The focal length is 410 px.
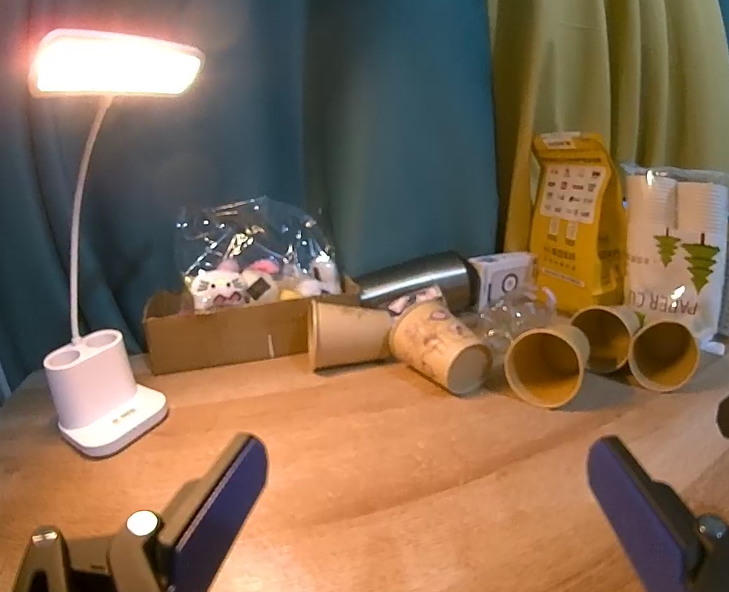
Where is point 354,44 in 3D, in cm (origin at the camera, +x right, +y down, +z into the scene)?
(-2.5, -33.2, 45.9)

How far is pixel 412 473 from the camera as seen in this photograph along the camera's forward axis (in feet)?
0.850

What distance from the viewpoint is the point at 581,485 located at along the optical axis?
0.221 m

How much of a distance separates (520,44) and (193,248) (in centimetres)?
55.7

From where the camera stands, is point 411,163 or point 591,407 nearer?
point 591,407

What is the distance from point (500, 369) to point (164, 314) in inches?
15.31

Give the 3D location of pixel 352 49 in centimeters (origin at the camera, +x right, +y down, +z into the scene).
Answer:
(-2.7, -32.6, 46.2)

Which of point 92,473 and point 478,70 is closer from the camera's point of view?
point 92,473

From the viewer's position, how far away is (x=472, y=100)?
540 millimetres

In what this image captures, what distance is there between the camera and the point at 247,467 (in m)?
0.100

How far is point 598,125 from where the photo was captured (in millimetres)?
599

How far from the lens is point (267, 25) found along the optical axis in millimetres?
457

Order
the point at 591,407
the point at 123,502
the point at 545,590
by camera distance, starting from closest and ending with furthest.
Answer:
1. the point at 545,590
2. the point at 123,502
3. the point at 591,407

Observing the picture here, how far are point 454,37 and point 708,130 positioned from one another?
2.132 ft

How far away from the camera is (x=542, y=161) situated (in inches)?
22.29

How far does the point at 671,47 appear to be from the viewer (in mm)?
590

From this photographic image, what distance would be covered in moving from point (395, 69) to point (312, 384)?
409 mm
